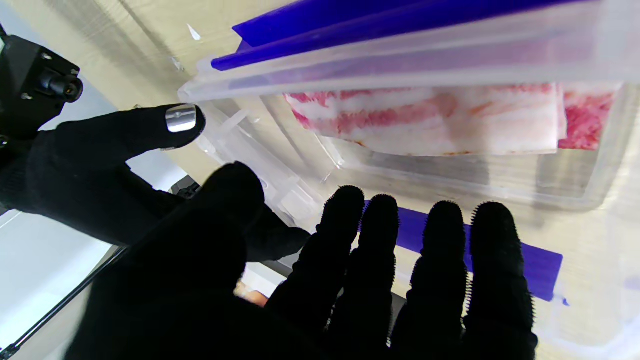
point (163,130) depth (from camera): 13.9 centimeters
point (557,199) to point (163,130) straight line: 21.0 centimeters
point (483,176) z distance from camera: 16.0 centimeters
